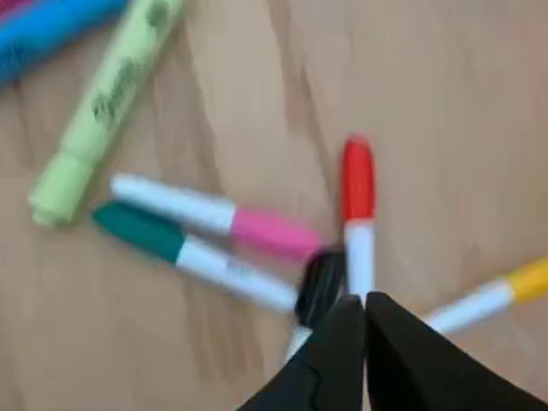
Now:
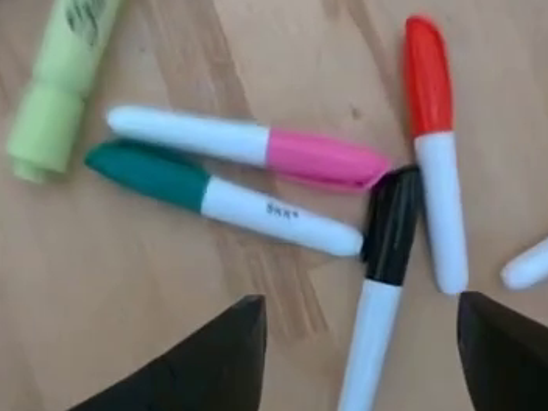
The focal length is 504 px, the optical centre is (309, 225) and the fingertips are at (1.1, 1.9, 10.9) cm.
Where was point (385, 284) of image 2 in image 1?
[310, 332]
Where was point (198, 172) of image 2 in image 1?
[177, 233]
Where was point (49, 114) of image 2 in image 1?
[68, 177]
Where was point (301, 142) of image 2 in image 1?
[258, 219]
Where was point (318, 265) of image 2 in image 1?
[262, 313]
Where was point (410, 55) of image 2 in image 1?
[346, 162]
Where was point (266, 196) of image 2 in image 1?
[227, 258]
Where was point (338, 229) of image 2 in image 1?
[279, 288]
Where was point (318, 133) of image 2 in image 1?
[272, 214]
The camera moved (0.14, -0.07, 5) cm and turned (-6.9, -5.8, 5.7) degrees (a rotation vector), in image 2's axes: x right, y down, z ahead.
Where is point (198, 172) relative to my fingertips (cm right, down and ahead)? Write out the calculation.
Match in image 1: (177, 233)
Lens distortion: small
With the camera's turn undone = (177, 233) rotated by (6.9, 5.8, -5.7) degrees = (228, 183)
Shift in x = 228 - 198 = 30 px
Pixels from centre = 228 - 309 = -81 px
Depth = (focal length × move right - pixels from centre × move ahead) / shift = (504 × 0.14 - (-81) × 5) / 30 = (70.56 - (-405)) / 30 = 475.56 / 30 = 15.9 cm
Right of the camera = (x - centre x) × depth / focal length = (198 - 309) × 15.9 / 504 = -3.5 cm
Down from the camera = (y - centre y) × depth / focal length = (172 - 225) × 15.9 / 504 = -1.7 cm
From the fingertips = (right, down, depth) - fingertips = (-3.5, -1.7, 15.9) - (1.1, 1.9, 10.9) = (-4.6, -3.6, 5.0) cm
Between the fingers? no
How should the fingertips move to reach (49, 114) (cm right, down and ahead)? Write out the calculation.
Match in image 1: (68, 177)
Lens distortion: small
With the camera's turn undone = (68, 177) rotated by (6.9, 5.8, -5.7) degrees = (118, 139)
Shift in x = 118 - 49 = 69 px
Pixels from centre = 118 - 309 = -191 px
Depth = (focal length × move right - pixels from centre × move ahead) / shift = (504 × 0.14 - (-191) × 5) / 69 = (70.56 - (-955)) / 69 = 1025.56 / 69 = 14.9 cm
Right of the camera = (x - centre x) × depth / focal length = (49 - 309) × 14.9 / 504 = -7.7 cm
Down from the camera = (y - centre y) × depth / focal length = (114 - 225) × 14.9 / 504 = -3.3 cm
From the fingertips = (right, down, depth) - fingertips = (-7.7, -3.3, 14.9) - (1.1, 1.9, 10.9) = (-8.8, -5.2, 4.0) cm
Between the fingers? no
